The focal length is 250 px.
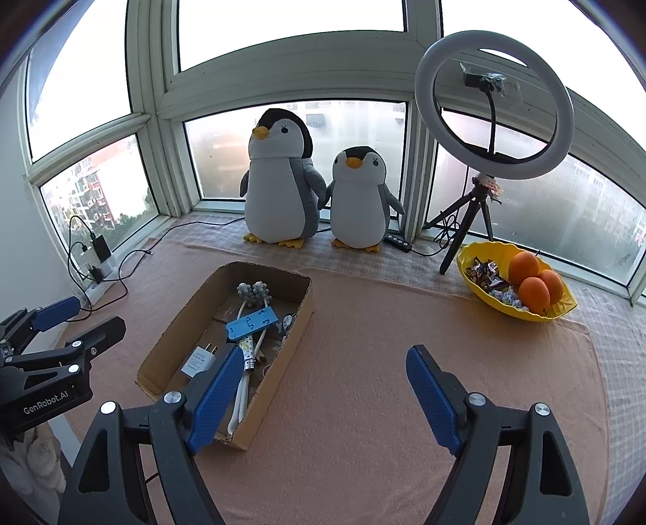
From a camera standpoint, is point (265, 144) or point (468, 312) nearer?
point (468, 312)

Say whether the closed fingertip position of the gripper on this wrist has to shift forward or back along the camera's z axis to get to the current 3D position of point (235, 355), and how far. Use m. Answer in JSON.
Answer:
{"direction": "back", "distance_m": 0.024}

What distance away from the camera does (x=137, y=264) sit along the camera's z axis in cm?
53.7

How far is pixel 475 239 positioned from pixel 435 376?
56.5 cm

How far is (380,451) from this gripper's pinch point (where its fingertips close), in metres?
0.210

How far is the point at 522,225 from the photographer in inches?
18.22

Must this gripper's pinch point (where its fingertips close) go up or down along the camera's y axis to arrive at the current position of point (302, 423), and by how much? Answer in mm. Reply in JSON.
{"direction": "down", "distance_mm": 140}

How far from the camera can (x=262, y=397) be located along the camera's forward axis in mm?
257

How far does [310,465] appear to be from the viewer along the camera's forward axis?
0.233 m

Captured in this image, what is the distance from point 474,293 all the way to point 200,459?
1.739 feet

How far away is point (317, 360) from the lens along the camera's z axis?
0.342 meters

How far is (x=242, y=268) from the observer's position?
1.366ft

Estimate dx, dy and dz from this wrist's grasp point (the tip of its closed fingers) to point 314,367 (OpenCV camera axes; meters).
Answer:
(-0.015, 0.084, 0.205)

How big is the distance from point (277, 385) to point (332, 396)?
75 mm

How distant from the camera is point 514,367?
296 millimetres

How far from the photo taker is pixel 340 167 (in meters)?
0.441

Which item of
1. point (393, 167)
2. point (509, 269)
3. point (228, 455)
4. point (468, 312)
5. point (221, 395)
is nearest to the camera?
point (221, 395)

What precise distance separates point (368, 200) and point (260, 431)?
424 millimetres

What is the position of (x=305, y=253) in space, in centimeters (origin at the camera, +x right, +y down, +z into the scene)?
(-4.0, -5.8, 53.2)

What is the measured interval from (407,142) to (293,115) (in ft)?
0.793

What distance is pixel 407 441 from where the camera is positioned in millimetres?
247

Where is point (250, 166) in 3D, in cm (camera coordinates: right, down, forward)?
(-16.0, -24.8, 48.4)

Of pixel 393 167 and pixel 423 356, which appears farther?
pixel 393 167

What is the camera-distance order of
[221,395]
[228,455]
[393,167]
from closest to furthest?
[221,395], [228,455], [393,167]

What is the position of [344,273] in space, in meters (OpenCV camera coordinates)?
(0.038, -0.014, 0.480)

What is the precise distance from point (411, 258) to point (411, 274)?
2.10 inches

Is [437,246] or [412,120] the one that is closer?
[412,120]
